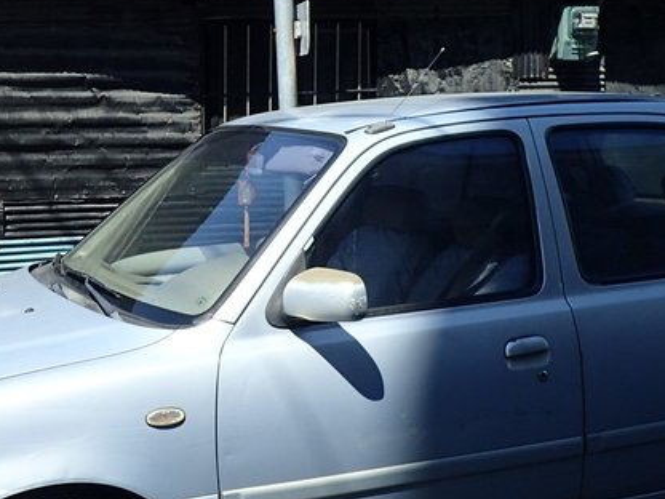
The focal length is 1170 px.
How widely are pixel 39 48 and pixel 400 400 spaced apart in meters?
3.68

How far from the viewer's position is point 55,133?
21.5ft

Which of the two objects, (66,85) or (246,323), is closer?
(246,323)

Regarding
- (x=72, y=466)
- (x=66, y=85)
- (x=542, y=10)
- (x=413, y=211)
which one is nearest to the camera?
(x=72, y=466)

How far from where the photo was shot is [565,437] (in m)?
3.98

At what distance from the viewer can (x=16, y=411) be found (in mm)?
3203

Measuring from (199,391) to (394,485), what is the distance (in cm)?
71

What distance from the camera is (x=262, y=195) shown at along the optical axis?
3907 millimetres

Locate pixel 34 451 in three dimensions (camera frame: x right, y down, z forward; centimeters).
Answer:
(-82, 56, 321)

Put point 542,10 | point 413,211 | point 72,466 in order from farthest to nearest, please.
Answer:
1. point 542,10
2. point 413,211
3. point 72,466

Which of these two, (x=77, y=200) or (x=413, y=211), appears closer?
(x=413, y=211)

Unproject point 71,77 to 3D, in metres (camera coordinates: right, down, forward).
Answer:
(-1.49, -0.98, 6.55)

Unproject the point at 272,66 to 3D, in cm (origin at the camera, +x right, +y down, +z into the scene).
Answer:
(-38, -116, 736)

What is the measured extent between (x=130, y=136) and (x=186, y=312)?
340 cm

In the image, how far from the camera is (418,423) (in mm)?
3705

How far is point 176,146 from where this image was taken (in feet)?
22.8

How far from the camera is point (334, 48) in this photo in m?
7.73

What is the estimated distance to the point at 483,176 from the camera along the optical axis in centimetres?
402

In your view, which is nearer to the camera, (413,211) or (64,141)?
(413,211)

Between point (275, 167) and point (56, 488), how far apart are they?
1.32m

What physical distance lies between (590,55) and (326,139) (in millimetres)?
4675

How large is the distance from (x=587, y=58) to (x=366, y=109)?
14.2 ft

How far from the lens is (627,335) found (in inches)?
160
